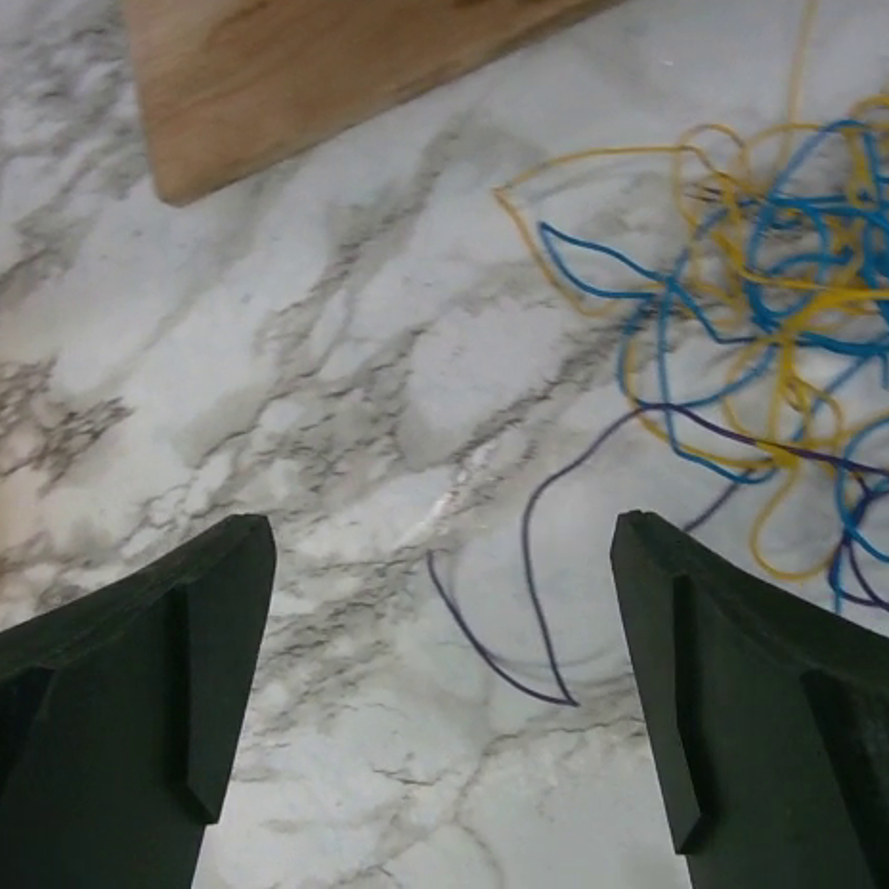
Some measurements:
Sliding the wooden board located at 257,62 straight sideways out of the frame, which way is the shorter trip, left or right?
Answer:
left
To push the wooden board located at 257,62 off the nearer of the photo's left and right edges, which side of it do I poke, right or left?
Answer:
right
